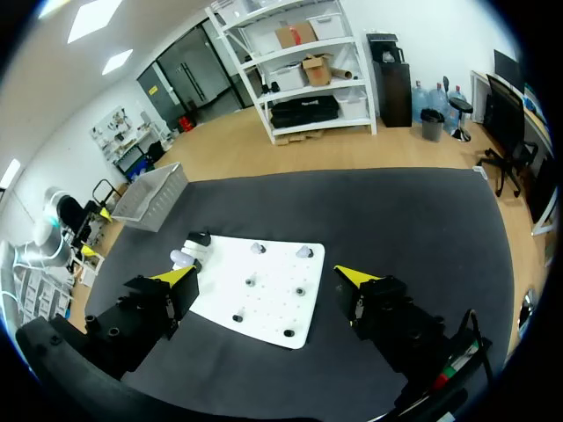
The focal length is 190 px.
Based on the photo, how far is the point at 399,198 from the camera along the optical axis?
27.3 centimetres

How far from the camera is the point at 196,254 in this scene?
35.4 cm

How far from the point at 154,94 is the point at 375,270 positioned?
552.7 cm

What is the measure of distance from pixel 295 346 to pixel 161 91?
5318 millimetres

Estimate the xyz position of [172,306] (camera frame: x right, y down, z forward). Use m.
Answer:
(-0.045, 0.046, 0.067)

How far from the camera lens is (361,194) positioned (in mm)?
312

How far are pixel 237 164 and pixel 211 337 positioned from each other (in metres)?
1.978

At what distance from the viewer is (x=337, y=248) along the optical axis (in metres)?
0.266

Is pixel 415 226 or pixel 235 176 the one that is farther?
pixel 235 176

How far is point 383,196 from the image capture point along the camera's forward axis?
0.950 feet

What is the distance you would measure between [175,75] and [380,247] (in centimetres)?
488.3

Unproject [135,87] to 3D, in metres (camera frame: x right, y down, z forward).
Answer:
(-3.642, -3.154, 3.220)

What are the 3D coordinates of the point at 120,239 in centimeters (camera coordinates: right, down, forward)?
(-59.4, 13.8, 55.2)

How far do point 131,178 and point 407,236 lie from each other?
453.4 cm

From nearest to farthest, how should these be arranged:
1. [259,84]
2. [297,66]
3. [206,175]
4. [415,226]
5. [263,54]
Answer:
[415,226] < [297,66] < [263,54] < [206,175] < [259,84]

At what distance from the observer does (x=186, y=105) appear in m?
3.773

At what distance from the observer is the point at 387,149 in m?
1.384

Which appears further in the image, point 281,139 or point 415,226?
point 281,139

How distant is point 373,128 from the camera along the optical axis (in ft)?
5.122

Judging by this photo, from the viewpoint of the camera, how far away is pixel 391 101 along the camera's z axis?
1.365m

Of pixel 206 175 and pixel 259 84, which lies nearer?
pixel 206 175

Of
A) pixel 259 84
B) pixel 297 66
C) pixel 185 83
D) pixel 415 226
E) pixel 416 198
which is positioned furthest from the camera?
pixel 185 83

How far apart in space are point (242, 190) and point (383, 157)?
4.638 feet
